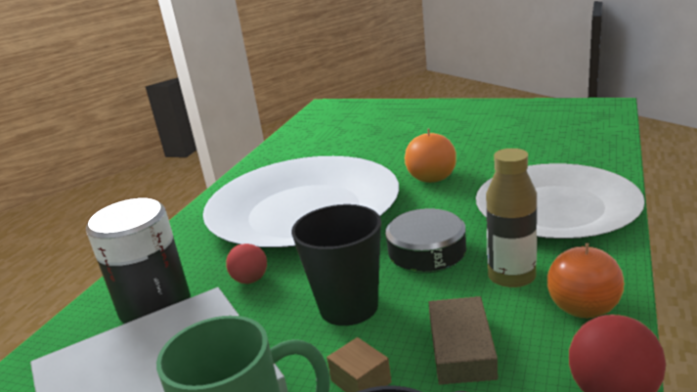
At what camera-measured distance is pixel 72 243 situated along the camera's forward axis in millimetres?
2719

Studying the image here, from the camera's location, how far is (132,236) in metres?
0.581

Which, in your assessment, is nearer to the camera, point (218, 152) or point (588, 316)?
point (588, 316)

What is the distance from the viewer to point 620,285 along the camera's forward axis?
52.7 cm

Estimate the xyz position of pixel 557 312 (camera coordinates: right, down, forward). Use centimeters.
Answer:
(19.1, 10.6, 56.4)

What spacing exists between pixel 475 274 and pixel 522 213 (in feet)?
0.313

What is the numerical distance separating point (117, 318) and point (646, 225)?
22.47 inches

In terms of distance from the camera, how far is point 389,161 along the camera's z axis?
91.9 centimetres

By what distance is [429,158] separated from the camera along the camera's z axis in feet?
2.628

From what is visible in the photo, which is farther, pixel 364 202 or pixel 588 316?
pixel 364 202

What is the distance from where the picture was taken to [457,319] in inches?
21.15

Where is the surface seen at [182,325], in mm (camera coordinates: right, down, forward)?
(-151, 118, 574)

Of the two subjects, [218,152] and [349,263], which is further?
[218,152]

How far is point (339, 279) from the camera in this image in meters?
0.554

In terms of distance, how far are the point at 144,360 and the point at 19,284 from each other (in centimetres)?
223.0

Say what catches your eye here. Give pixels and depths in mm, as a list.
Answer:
- can [138, 258]: 591 mm
- ball [246, 263]: 650 mm

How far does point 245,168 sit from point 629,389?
66.8 cm

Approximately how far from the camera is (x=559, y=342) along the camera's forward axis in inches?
20.78
